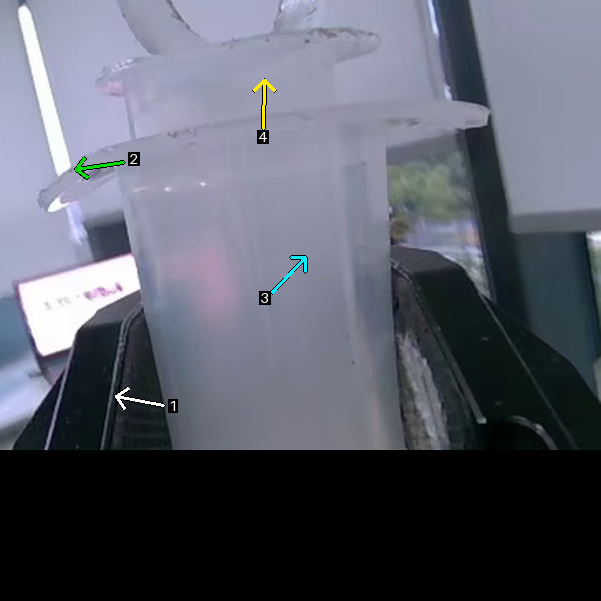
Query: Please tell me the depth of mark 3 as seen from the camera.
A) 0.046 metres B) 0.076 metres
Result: B
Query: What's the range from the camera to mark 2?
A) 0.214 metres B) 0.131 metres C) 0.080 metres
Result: C
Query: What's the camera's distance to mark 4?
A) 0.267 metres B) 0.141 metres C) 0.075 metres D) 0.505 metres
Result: C
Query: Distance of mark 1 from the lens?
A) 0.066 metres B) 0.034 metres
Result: A
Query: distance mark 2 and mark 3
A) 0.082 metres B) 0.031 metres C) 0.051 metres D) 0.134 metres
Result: B
